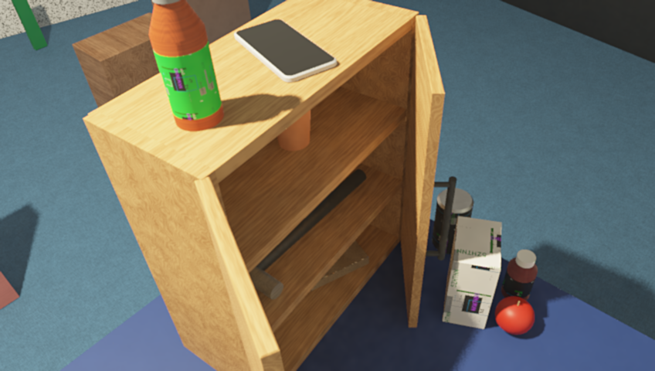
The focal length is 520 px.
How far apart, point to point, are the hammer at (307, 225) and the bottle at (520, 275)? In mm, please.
372
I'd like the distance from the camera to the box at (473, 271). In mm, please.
794
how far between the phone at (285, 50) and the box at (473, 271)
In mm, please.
434
